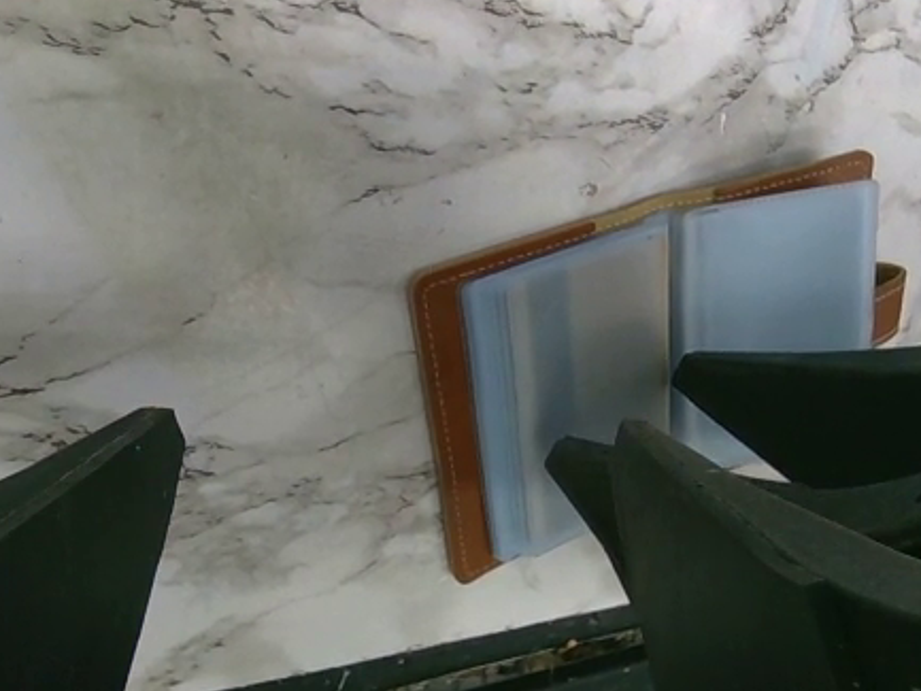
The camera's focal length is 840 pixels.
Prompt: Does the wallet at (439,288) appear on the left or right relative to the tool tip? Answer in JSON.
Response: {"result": "right"}

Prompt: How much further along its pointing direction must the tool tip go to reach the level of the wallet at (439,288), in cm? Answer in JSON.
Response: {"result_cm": 6.7}

